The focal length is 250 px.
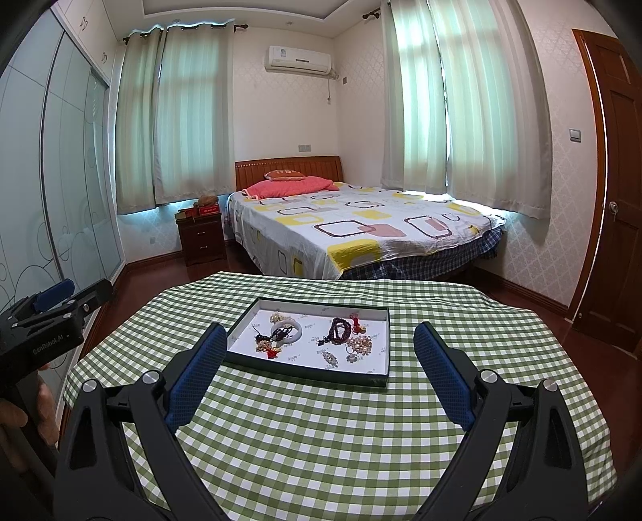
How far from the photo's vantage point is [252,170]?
2.570m

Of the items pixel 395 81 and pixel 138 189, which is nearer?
pixel 395 81

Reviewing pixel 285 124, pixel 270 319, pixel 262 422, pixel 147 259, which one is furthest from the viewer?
pixel 285 124

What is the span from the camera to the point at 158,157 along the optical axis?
6.417 ft

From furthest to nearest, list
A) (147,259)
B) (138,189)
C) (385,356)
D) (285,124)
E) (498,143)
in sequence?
(285,124)
(147,259)
(138,189)
(498,143)
(385,356)

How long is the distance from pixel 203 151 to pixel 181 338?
2357mm

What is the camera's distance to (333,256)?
0.845m

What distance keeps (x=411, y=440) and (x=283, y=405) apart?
0.699ft

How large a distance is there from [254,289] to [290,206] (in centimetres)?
108.7

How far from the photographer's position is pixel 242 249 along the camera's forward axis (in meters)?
2.595

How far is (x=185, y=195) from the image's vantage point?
2257mm

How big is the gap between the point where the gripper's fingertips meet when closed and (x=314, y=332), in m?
0.430

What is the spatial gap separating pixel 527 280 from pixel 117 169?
379.6cm

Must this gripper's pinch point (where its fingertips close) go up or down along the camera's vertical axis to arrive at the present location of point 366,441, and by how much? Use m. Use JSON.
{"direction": "down", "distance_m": 0.229}

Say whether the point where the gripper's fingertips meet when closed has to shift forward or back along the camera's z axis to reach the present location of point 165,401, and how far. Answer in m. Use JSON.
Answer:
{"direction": "back", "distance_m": 0.067}

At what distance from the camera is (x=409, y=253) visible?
3.306 ft

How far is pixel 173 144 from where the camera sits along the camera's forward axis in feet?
6.622

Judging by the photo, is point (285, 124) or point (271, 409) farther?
point (285, 124)

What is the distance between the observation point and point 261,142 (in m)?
2.584

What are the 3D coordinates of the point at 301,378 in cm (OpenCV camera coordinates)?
(-3.5, 21.8, 41.2)

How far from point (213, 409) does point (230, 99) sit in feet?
9.040

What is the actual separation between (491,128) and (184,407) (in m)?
1.946

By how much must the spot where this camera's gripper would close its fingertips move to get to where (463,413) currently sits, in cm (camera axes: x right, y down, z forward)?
(4.9, 1.8, -6.6)

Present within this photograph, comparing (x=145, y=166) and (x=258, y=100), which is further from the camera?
(x=258, y=100)

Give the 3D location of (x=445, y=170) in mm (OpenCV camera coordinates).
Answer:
(1038, -730, 1777)

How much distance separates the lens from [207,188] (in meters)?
2.359

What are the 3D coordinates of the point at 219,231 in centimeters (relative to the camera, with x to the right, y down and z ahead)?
(-99.8, -27.3, 228.6)
